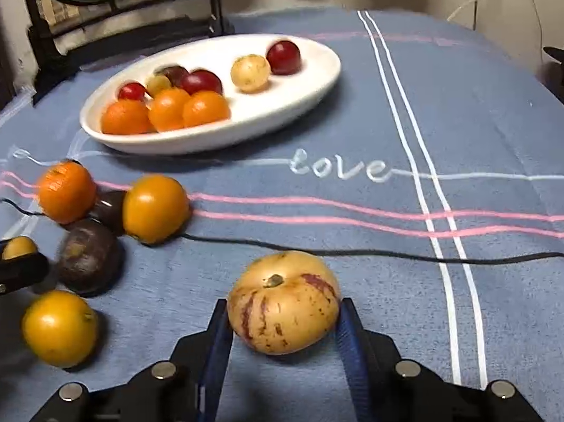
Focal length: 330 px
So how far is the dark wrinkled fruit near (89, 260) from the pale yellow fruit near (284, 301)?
Around 11.7 centimetres.
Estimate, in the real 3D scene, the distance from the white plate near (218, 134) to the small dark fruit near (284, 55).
Around 15.6 centimetres.
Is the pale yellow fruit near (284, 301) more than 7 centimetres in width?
No.
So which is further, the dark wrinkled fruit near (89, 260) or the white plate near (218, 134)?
The white plate.
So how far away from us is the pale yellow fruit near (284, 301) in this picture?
Around 10.5 centimetres.
